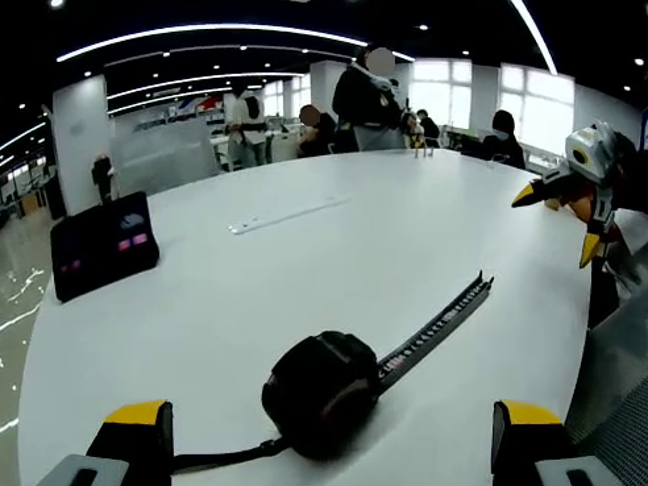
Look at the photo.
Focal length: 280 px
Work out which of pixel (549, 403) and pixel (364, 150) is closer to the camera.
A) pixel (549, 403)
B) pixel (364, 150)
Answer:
A
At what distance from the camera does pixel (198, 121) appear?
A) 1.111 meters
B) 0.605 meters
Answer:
A
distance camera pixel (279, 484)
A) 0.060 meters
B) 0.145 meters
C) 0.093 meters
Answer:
B
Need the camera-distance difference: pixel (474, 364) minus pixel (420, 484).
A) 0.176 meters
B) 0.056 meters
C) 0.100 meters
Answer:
C
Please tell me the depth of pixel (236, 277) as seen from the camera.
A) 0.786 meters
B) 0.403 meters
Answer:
B
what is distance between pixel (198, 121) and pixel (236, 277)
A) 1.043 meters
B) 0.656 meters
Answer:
A
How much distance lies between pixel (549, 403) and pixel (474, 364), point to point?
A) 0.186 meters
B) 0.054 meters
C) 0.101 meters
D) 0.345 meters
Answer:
C
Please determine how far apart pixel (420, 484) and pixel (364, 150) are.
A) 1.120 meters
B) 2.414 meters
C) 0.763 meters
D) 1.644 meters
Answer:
D
